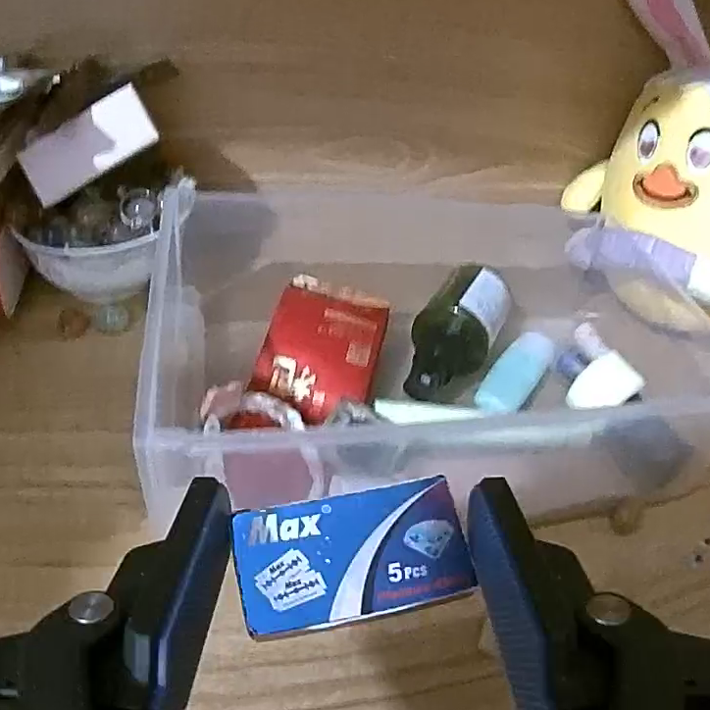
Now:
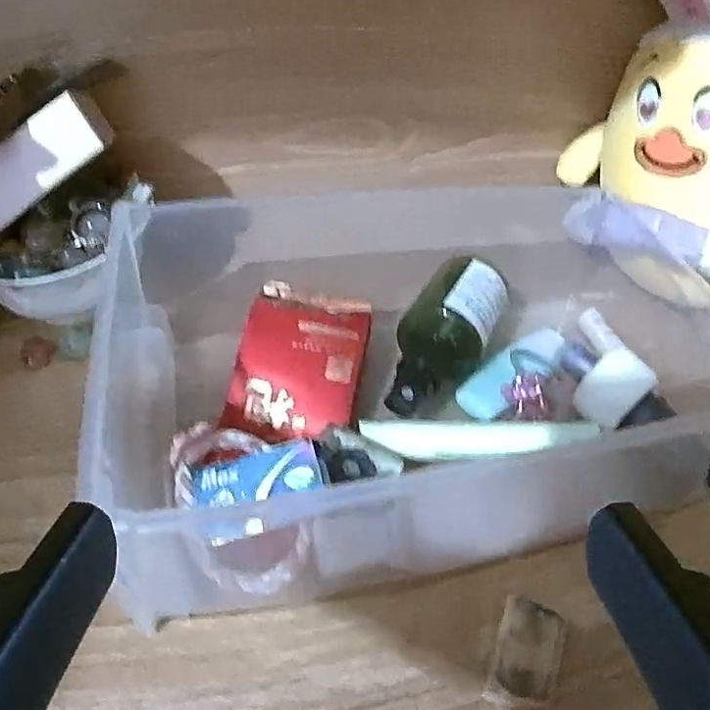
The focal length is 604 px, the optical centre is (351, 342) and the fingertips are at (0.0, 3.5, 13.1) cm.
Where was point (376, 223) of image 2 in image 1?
[398, 231]
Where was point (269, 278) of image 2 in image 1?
[297, 272]
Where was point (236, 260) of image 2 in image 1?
[262, 260]
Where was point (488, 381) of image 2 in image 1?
[492, 377]
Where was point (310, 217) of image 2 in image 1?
[335, 222]
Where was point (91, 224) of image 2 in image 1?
[139, 207]
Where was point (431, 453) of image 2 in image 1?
[437, 434]
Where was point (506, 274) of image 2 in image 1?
[511, 287]
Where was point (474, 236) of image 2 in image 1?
[483, 256]
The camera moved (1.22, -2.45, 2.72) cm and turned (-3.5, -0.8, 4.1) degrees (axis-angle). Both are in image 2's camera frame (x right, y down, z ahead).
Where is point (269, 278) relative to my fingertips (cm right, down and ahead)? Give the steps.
In image 1: (297, 272)
Lens distortion: small
Without the rotation = (297, 272) rotated by (3.5, 0.8, -4.1) degrees = (299, 238)
Disparity in y = 238 - 278 = -40 px
Pixels from centre = 238 - 342 = -104 px
Depth = (focal length × move down - pixels from centre × move ahead) / disparity = (604 × (-2.45) - (-104) × 2.72) / (-40) = (-1479.8 - (-282.88)) / (-40) = -1196.92 / (-40) = 29.9 cm
Right of the camera = (x - centre x) × depth / focal length = (269 - 351) × 29.9 / 604 = -4.1 cm
Down from the camera = (y - centre y) × depth / focal length = (278 - 342) × 29.9 / 604 = -3.2 cm
Offset = (right, down, depth) - fingertips = (-4.1, -3.2, 29.9) - (0.0, 3.5, 13.1) = (-4.1, -6.7, 16.8) cm
If I closed now, would that point be between the fingertips? no
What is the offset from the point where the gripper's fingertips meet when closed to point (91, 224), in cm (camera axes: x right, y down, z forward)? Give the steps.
In image 1: (139, 207)
Lens distortion: too large to triangulate
Depth by eye ≈ 27.3 cm
Right of the camera ≈ -12.8 cm
Down from the camera ≈ -5.8 cm
Offset = (right, down, depth) - fingertips = (-12.8, -5.8, 27.3) - (0.0, 3.5, 13.1) = (-12.8, -9.3, 14.2) cm
If I closed now, would that point be between the fingertips? no
